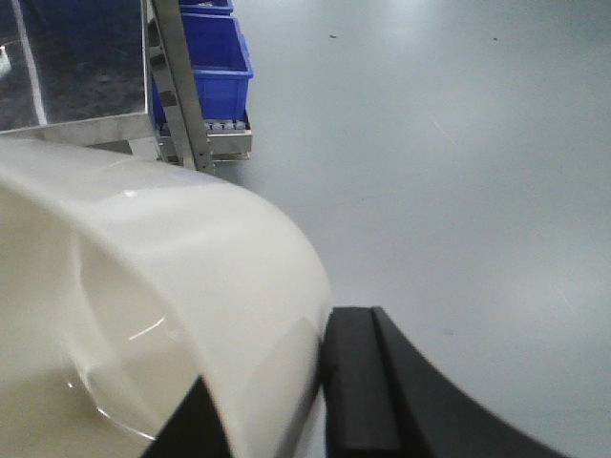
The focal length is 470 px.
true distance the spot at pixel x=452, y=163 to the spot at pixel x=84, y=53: 1.23 meters
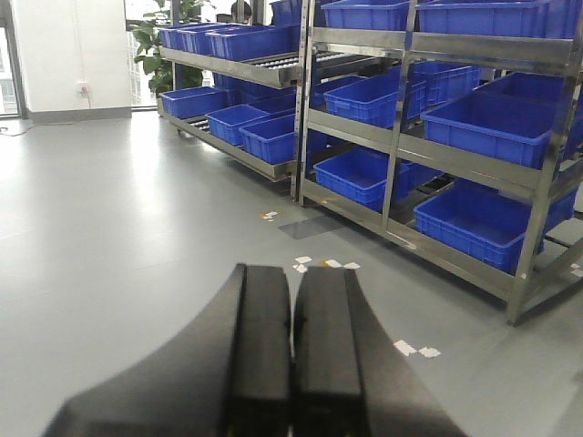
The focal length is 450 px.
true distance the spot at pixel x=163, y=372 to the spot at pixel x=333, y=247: 2.02 meters
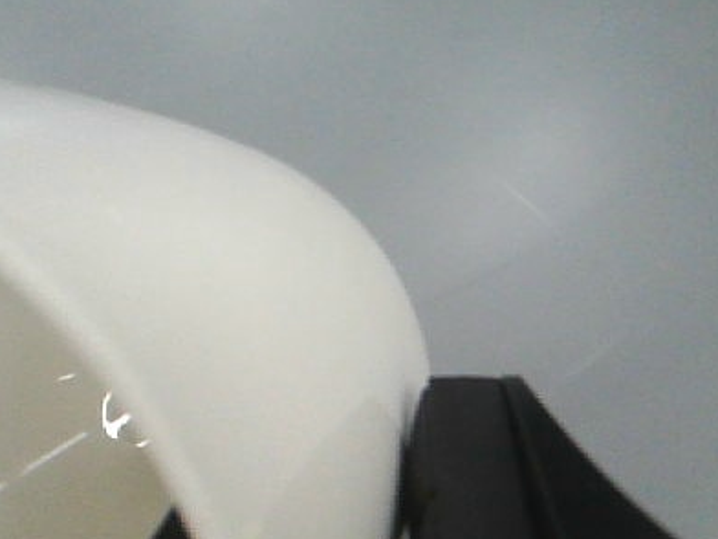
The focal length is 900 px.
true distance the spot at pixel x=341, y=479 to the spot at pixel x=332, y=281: 0.03 meters
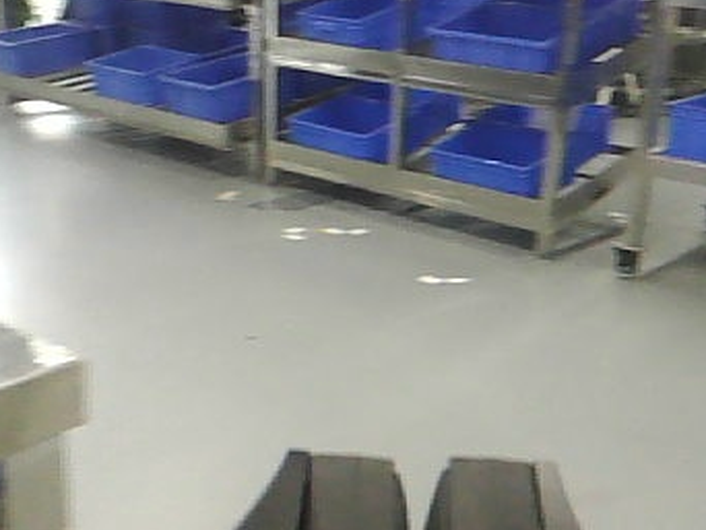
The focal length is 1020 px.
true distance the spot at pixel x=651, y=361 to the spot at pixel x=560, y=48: 1.03 meters
